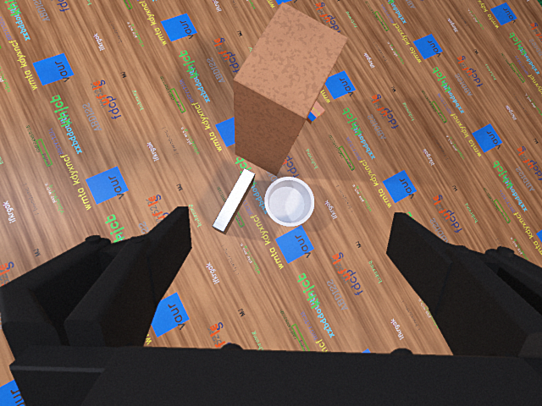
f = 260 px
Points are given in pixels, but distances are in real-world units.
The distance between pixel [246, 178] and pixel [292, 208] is 7.7 centimetres.
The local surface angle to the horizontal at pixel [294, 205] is 0 deg.
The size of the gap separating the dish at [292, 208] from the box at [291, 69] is 0.9 centimetres.
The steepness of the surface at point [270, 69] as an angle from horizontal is 0 deg.
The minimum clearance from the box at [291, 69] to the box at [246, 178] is 2.4 centimetres.
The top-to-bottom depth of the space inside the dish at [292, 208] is 1.9 centimetres.
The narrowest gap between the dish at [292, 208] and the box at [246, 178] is 2.0 centimetres.
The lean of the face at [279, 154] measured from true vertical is 0 deg.
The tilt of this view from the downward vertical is 13 deg.
